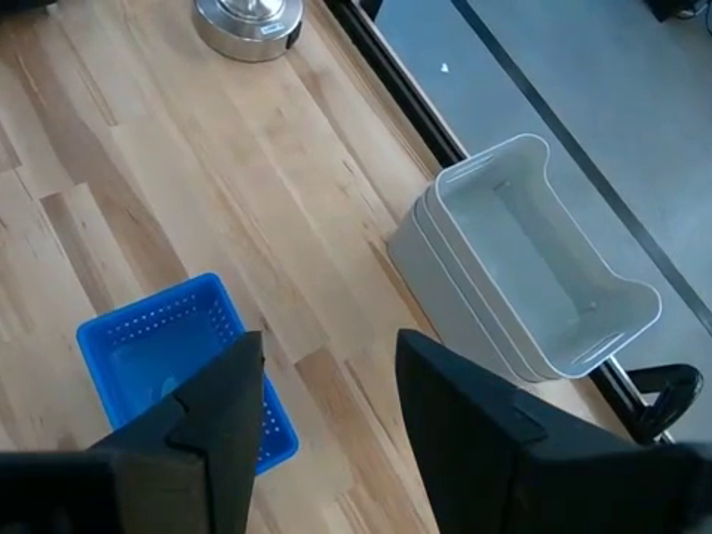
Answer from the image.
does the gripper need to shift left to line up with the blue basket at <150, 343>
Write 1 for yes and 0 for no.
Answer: 1
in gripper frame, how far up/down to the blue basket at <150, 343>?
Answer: Down: 6.1 in.
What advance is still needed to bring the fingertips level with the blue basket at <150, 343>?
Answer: ~10.9 in.
